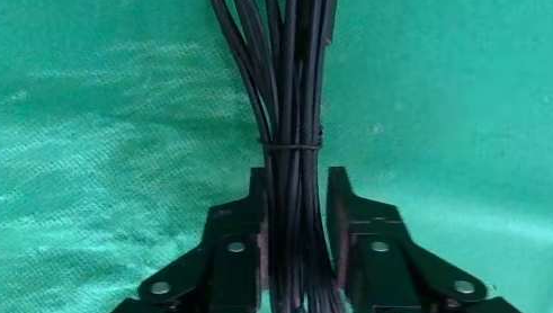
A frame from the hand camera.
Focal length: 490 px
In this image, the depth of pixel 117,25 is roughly 6 in.
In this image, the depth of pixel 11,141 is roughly 6 in.
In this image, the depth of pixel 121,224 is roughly 6 in.
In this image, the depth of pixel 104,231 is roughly 6 in.
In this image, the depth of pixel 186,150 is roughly 6 in.
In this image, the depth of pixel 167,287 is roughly 4 in.
